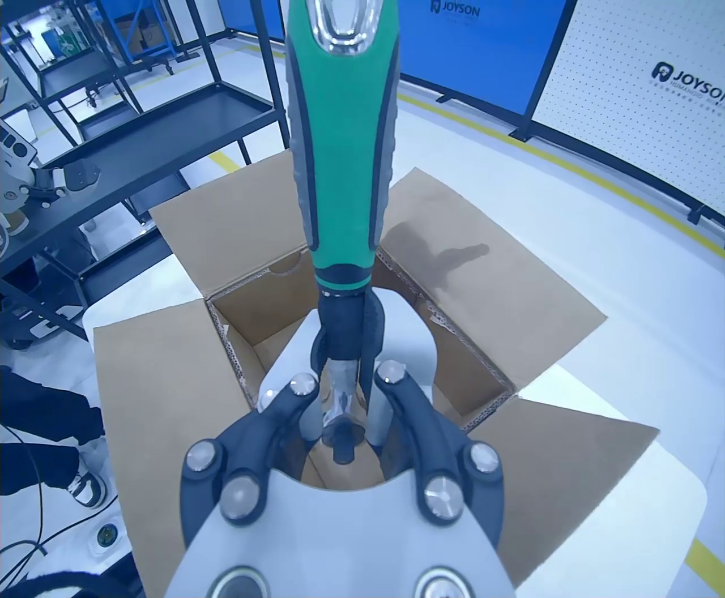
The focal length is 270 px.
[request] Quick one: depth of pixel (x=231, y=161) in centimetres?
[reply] Looks like 192.3 centimetres.
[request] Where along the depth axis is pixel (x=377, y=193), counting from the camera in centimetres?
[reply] Somewhere near 7.9 centimetres.
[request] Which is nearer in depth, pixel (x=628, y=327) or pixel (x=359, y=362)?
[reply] Pixel (x=359, y=362) is in front.
